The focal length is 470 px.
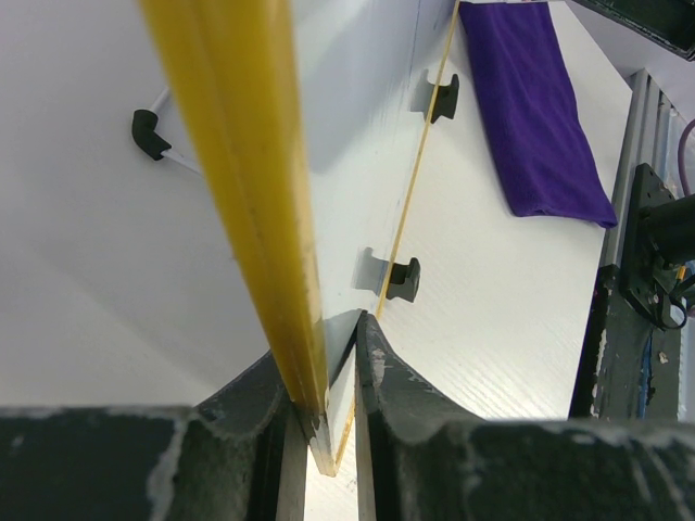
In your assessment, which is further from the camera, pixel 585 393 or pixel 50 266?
pixel 585 393

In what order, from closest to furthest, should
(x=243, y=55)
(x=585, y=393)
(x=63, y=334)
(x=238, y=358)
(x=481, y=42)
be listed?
(x=243, y=55)
(x=63, y=334)
(x=238, y=358)
(x=585, y=393)
(x=481, y=42)

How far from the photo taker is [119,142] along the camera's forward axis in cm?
21.7

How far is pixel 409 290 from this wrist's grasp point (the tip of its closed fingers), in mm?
127

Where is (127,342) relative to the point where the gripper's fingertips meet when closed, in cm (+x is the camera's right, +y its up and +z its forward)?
(-8.7, -1.6, 4.5)

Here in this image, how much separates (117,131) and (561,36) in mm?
510

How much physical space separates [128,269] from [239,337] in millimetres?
59

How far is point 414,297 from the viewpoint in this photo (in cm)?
27.7

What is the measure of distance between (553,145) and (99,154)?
365 mm

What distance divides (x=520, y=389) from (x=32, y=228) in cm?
30.0

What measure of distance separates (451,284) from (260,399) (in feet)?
0.821

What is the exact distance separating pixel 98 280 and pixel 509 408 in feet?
0.852

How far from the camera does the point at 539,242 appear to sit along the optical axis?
38.8cm

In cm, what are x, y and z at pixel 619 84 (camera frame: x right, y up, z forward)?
(33.8, 21.9, 58.7)

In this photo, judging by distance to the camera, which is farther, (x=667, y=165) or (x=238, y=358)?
(x=667, y=165)

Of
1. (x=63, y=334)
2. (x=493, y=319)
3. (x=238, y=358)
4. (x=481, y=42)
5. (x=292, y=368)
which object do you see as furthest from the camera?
(x=481, y=42)

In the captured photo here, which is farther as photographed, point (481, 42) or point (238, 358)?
point (481, 42)

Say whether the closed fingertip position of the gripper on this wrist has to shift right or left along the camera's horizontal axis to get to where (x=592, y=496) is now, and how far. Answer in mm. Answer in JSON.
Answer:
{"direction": "right", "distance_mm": 22}

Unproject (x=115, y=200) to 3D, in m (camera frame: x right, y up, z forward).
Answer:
(-0.105, 0.027, 0.209)

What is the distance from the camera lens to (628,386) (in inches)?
15.58

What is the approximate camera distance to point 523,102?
405 mm

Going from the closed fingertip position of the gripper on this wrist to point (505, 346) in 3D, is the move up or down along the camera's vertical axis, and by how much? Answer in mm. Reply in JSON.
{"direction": "down", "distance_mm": 41}

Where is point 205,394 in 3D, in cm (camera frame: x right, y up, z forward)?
(-6.3, -6.0, 20.6)

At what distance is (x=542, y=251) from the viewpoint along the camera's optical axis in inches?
15.23

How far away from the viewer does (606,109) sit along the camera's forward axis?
0.542 m

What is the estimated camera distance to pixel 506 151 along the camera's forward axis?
378 mm

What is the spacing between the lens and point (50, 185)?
195 millimetres
